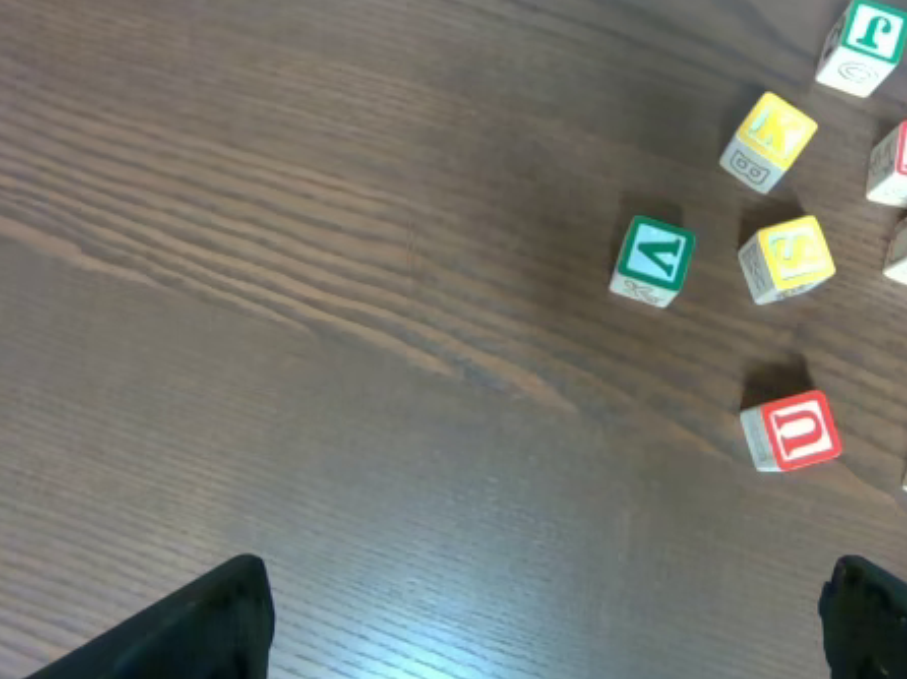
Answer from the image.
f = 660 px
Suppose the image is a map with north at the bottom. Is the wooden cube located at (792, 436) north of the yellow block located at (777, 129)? yes
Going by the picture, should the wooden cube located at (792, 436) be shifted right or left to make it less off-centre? left
